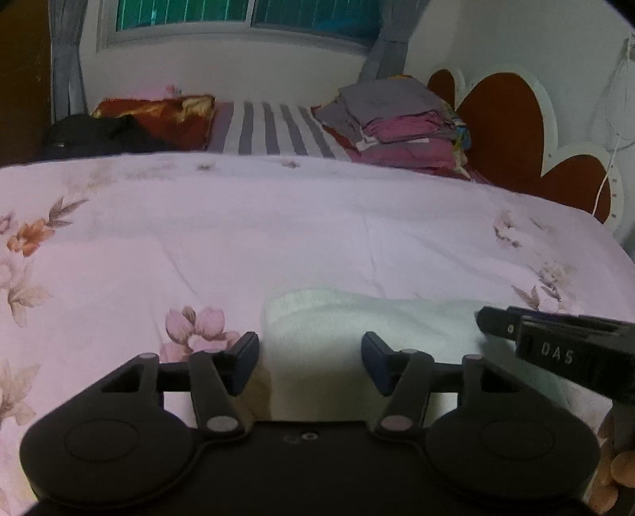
Prompt: Not the pixel distance, the real one: how far is point (x=395, y=231) from point (x=191, y=162) in centimetres? Answer in JSON.
Response: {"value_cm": 24.9}

Prompt: Judging from the image, how far is point (x=377, y=208) from point (x=341, y=345) in centimetres? Answer in JSON.
Response: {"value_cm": 19.8}

Prompt: Depth to point (x=191, y=162), please. (Unit: centimetres) Answer in JSON.
Response: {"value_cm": 32.0}

Prompt: Judging by depth only, is point (x=377, y=208) nearer to the viewer than point (x=341, y=345)? Answer in JSON.
Response: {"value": false}

Prompt: Does the camera see point (x=490, y=115) from a shorter distance than point (x=395, y=231)? Answer in JSON.
Response: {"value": false}

Prompt: At what distance from the camera does point (x=522, y=263) appear in centimetres? Answer in JSON.
Response: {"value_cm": 30.9}

Prompt: Using depth, how far is point (x=178, y=487) from point (x=522, y=263) in centimetres? Answer in JSON.
Response: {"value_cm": 40.7}

Prompt: How far from the camera would you say point (x=178, y=487) is in centimetres? Answer in JSON.
Response: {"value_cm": 3.8}

